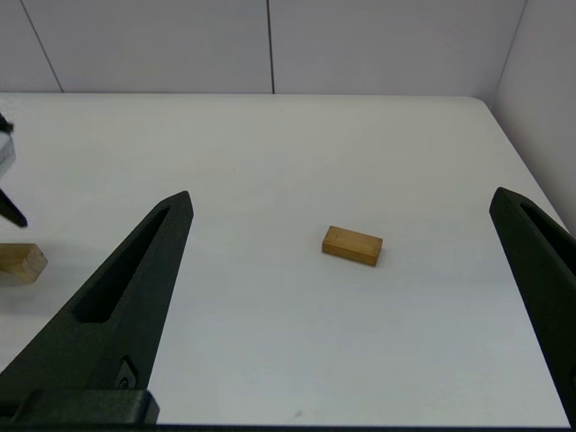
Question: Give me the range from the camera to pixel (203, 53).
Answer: 62.9 centimetres

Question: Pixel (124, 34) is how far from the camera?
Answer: 61.9 centimetres

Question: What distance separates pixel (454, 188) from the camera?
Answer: 45.9 centimetres

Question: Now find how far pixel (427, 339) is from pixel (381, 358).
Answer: 4.2 centimetres

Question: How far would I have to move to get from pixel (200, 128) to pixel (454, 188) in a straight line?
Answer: 37.4 centimetres

